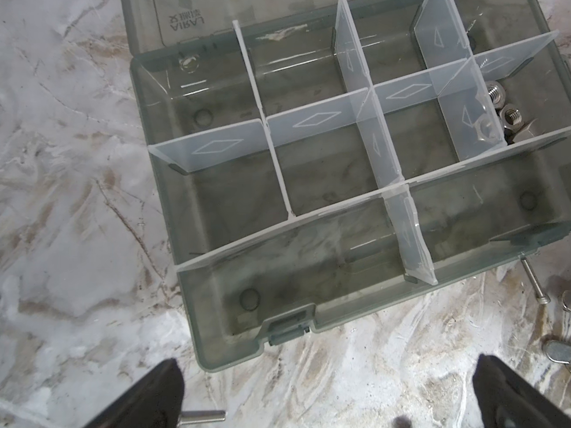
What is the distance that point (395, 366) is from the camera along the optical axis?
220 mm

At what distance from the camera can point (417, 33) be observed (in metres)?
0.242

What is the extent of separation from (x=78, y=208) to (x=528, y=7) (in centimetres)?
37.5

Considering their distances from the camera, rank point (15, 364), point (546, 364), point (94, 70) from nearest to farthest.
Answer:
point (546, 364) → point (15, 364) → point (94, 70)

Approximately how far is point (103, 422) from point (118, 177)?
0.701 feet

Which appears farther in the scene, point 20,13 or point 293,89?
point 20,13

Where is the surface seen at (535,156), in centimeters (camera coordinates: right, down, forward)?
(21.6, -4.6, 22.5)

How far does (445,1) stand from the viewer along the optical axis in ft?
0.631

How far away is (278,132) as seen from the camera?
217 mm

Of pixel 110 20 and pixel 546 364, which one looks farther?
pixel 110 20

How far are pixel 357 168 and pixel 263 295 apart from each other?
0.120 m

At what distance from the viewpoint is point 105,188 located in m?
0.259

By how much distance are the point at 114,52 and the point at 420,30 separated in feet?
0.847

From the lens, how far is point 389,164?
190 millimetres

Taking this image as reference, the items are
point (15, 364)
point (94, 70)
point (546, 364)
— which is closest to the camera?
point (546, 364)

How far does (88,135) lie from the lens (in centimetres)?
26.6

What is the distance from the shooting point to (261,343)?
0.190m

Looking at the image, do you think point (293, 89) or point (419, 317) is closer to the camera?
point (419, 317)

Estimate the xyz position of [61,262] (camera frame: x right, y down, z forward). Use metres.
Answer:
(-0.164, 0.033, 0.255)

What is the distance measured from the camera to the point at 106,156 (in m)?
0.262

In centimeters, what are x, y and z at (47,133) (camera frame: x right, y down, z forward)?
(-18.4, -6.0, 26.9)

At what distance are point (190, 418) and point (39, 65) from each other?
0.941 ft

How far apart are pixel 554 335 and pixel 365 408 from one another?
0.161 m
